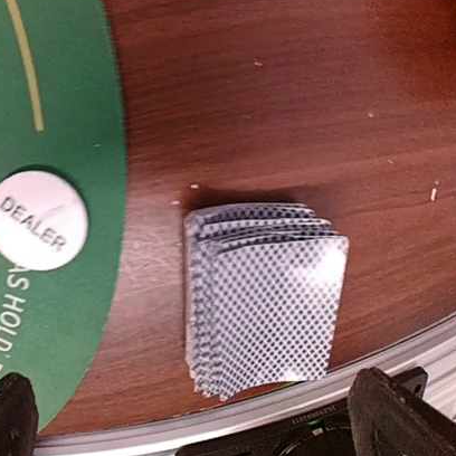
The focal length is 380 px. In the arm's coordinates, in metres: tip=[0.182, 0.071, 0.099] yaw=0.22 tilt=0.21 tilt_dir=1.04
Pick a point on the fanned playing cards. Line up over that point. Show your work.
Fanned playing cards: pixel (263, 297)
Spot straight below the gripper: (164, 262)
Error right in the image ≈ 0.043 m
Error up in the image ≈ -0.012 m
Image right, in the arm's axes = (cos(yaw), sin(yaw)) = (cos(0.22), sin(0.22)) = (0.976, 0.218)
Image up, in the arm's axes = (-sin(yaw), cos(yaw)) = (-0.218, 0.976)
Move = error right · image right + error up · image up = 0.043 · (0.976, 0.218) + (-0.012) · (-0.218, 0.976) = (0.045, -0.002) m
New position = tip + move = (0.182, 0.071) + (0.045, -0.002) = (0.227, 0.069) m
Distance to move = √(0.045² + (-0.002)²) = 0.045 m
Lined up to begin with (within 0.02 m)? 0.045 ≥ 0.02, so no
